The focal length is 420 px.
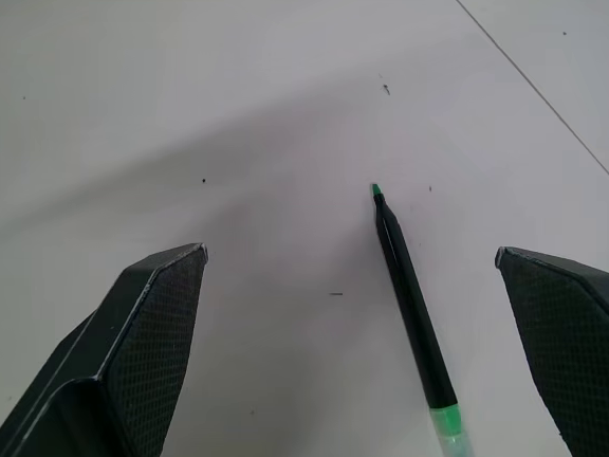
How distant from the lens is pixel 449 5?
0.802 ft

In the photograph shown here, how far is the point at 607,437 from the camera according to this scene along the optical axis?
66 millimetres

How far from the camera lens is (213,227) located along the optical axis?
16.7 cm

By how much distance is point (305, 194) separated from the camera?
0.179 m

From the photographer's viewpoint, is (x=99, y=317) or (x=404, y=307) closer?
(x=99, y=317)

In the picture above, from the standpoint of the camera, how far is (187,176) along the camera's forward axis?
0.174 meters

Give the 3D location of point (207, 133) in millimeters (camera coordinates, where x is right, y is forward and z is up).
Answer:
(-42, 182, 41)

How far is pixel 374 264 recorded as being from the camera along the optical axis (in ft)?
0.563

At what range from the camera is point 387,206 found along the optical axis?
18.1 centimetres

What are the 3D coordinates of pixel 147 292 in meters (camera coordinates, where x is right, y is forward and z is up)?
(-0.026, 0.069, -0.011)

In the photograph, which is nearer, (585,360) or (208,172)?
(585,360)

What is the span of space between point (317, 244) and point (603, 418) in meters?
0.115

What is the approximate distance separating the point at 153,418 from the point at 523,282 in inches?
3.16

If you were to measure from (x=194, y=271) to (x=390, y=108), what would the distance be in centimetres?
14.6

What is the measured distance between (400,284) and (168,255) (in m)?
0.104

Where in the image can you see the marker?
(412,310)

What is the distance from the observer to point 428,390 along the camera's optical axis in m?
0.155

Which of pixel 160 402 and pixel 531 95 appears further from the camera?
pixel 531 95
